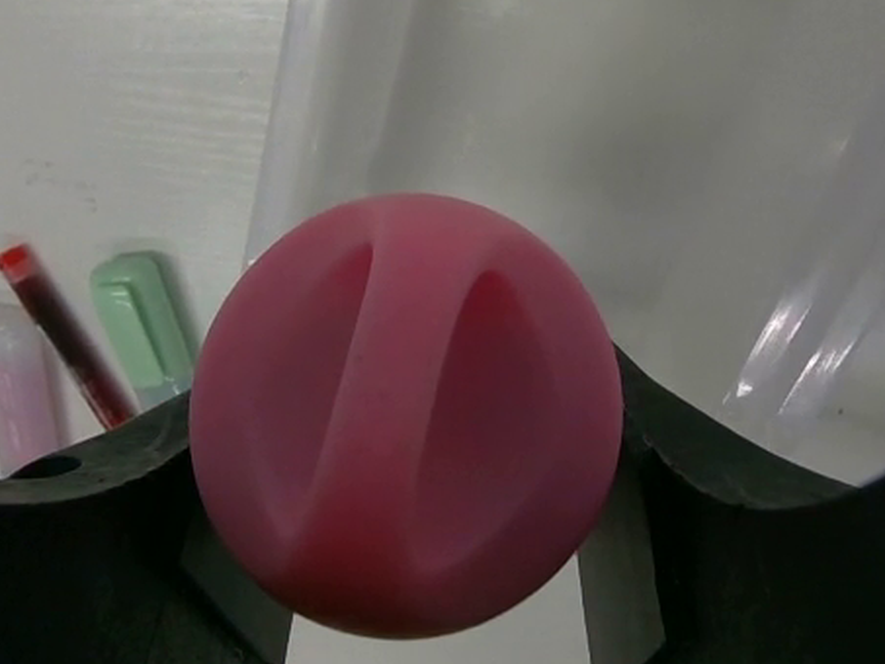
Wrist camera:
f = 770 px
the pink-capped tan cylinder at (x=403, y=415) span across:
4.6 centimeters
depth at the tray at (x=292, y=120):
24.0 centimeters
